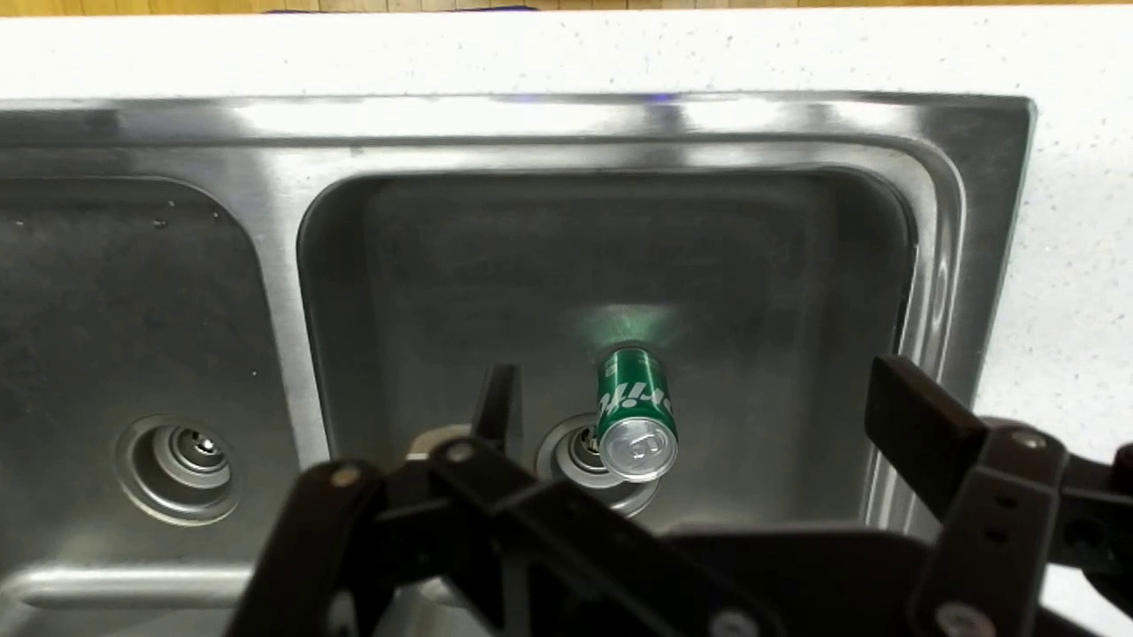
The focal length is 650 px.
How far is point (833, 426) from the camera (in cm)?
45.8
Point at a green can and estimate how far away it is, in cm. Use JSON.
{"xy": [635, 427], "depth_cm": 43.3}
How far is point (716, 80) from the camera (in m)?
0.327
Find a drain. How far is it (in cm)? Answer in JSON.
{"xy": [171, 458], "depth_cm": 57.4}
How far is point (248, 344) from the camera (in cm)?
52.2
